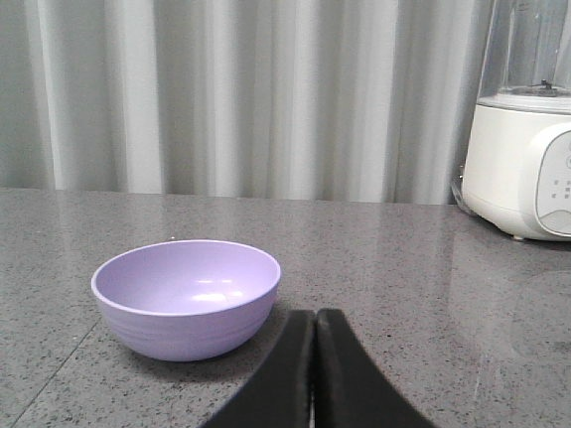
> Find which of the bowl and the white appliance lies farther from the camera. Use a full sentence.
Comparing the bowl with the white appliance, the object at greater depth is the white appliance.
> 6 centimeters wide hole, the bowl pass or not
No
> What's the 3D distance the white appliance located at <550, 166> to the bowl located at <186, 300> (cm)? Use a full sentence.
Measured point to point, the white appliance located at <550, 166> and the bowl located at <186, 300> are 43.8 centimeters apart.
